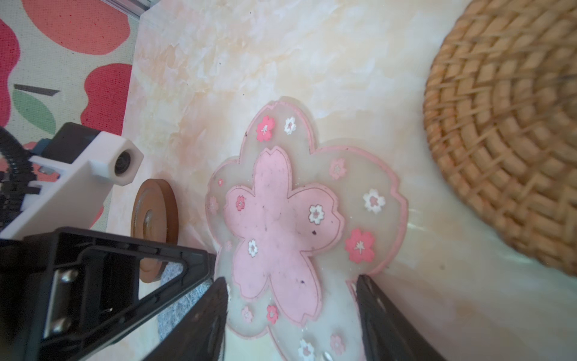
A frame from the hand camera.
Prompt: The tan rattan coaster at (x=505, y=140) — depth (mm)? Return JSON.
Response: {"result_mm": 69}

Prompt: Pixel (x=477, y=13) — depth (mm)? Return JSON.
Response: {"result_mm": 76}

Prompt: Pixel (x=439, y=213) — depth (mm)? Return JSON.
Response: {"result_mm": 82}

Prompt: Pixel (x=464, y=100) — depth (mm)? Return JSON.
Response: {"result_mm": 76}

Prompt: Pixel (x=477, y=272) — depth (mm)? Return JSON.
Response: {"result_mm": 74}

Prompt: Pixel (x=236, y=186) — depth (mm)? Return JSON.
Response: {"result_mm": 160}

